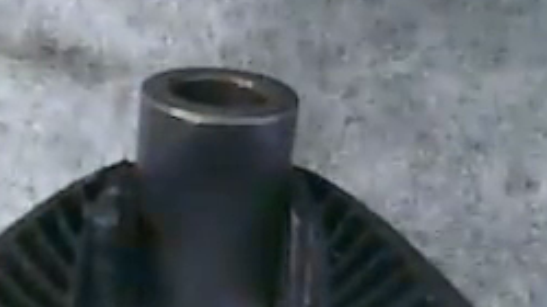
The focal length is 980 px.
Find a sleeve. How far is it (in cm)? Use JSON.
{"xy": [215, 134], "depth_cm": 11.6}
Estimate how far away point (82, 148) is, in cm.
15.6
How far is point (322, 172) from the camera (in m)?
0.156
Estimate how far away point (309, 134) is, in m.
0.155
